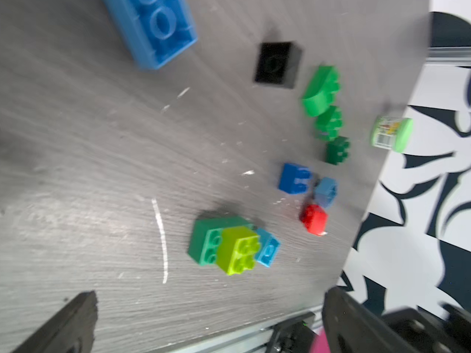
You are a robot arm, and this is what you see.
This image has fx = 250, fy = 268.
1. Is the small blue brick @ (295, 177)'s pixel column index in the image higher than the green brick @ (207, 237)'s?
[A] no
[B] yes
[B]
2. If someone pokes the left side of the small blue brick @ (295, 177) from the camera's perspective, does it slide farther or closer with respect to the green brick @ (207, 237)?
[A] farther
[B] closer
[A]
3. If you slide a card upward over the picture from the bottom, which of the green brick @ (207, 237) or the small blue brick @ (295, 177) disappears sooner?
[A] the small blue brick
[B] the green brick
[B]
